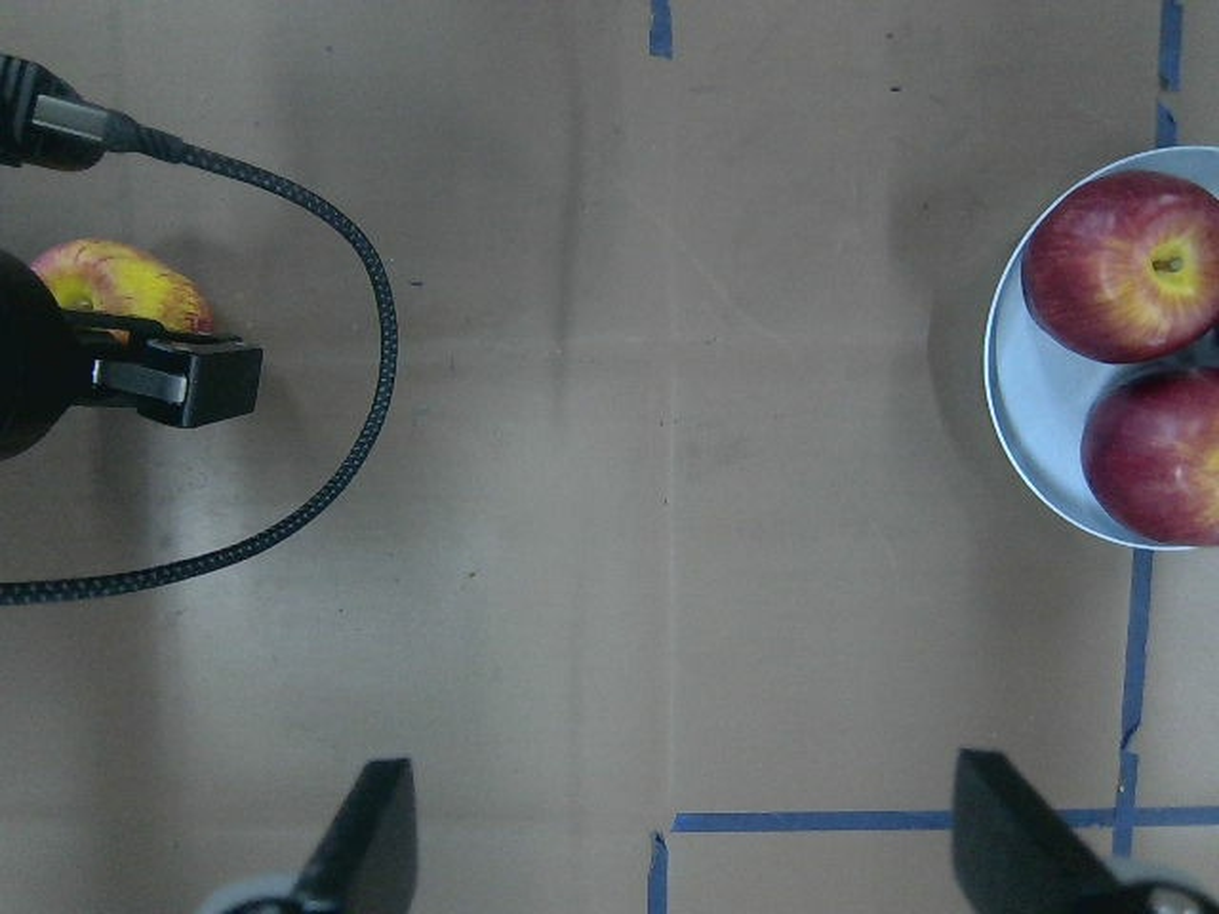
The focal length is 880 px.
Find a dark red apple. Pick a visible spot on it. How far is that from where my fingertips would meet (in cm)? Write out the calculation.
Where the fingertips would meet: at (679, 778), depth ≈ 16.0 cm
Dark red apple: at (1119, 267), depth ≈ 35.0 cm
Ahead = object depth - fingertip depth = 35.0 - 16.0 = 19.0 cm
Right of the fingertips ≈ 18.9 cm
Down from the fingertips ≈ -13.4 cm
Total distance = sqrt(ahead^2 + right^2 + down^2) = sqrt(19.0^2 + 18.9^2 + (-13.4)^2) = 30.0 cm
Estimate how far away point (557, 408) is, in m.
0.423
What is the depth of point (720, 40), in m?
0.405
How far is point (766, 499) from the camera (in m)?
0.429
